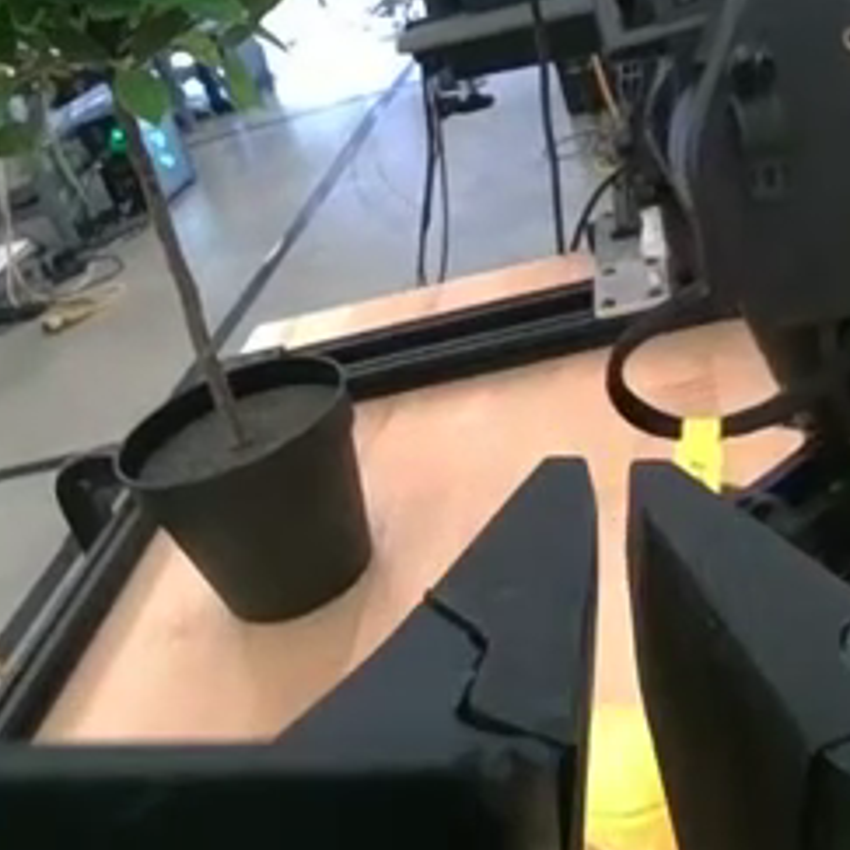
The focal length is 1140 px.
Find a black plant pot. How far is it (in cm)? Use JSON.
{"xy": [260, 505], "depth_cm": 52.2}
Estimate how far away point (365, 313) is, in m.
0.902
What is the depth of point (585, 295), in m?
0.784
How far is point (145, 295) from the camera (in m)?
4.152
